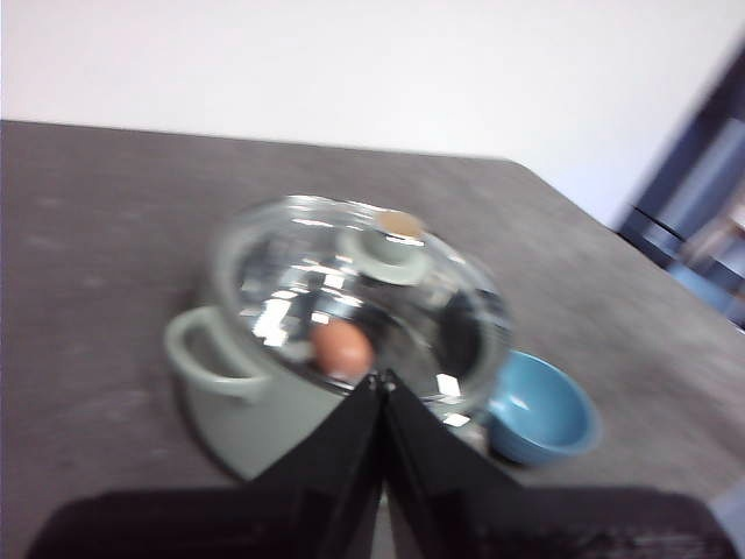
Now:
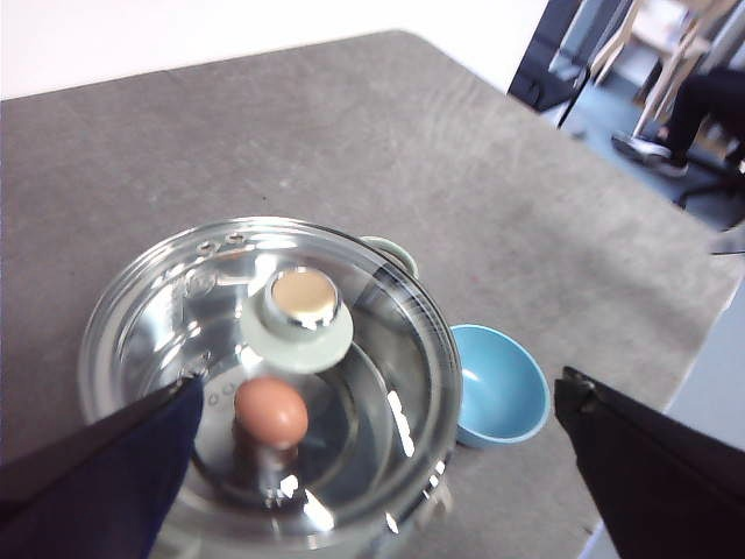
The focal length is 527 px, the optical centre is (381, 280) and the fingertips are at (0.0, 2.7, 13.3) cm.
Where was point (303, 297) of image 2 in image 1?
[398, 227]
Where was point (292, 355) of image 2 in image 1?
[377, 268]
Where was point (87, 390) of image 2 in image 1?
[215, 256]
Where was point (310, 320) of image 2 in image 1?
[400, 240]
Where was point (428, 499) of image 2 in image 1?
[466, 426]
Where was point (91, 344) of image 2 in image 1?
[226, 231]
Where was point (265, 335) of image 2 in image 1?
[362, 253]
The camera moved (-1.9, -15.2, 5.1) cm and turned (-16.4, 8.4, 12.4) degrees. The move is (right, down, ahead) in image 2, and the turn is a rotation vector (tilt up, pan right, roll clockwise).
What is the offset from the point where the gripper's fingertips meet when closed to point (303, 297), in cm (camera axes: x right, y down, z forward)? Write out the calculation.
Same point in image 1: (398, 227)
Lens distortion: small
Corrected for the turn = (398, 227) rotated by (16.4, -8.4, -12.4) degrees = (289, 72)
Parallax in y = 72 - 297 = -225 px
Pixels from centre = 72 - 280 = -208 px
Depth = (focal length · move down - pixels from centre · move ahead) / parallax = (527 · (-15.2) - (-208) · 5.1) / (-225) = (-8010.4 - (-1060.8)) / (-225) = -6949.6 / (-225) = 30.9 cm
Right of the camera = (x - centre x) · depth / focal length = (303 - 381) · 30.9 / 527 = -4.6 cm
Down from the camera = (y - centre y) · depth / focal length = (297 - 280) · 30.9 / 527 = 1.0 cm
From the fingertips = (right, down, depth) - fingertips = (-4.6, 1.0, 30.9) - (0.0, 2.7, 13.3) = (-4.6, -1.7, 17.6) cm
Between the fingers? no
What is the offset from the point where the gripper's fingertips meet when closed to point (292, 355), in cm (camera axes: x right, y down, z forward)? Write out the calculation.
Same point in image 1: (377, 268)
Lens distortion: small
Corrected for the turn = (377, 268) rotated by (16.4, -8.4, -12.4) degrees = (277, 122)
Parallax in y = 122 - 355 = -233 px
Pixels from centre = 122 - 280 = -158 px
Depth = (focal length · move down - pixels from centre · move ahead) / parallax = (527 · (-15.2) - (-158) · 5.1) / (-233) = (-8010.4 - (-805.8)) / (-233) = -7204.6 / (-233) = 30.9 cm
Right of the camera = (x - centre x) · depth / focal length = (292 - 381) · 30.9 / 527 = -5.2 cm
Down from the camera = (y - centre y) · depth / focal length = (355 - 280) · 30.9 / 527 = 4.4 cm
From the fingertips = (right, down, depth) - fingertips = (-5.2, 4.4, 30.9) - (0.0, 2.7, 13.3) = (-5.2, 1.7, 17.6) cm
Between the fingers? no
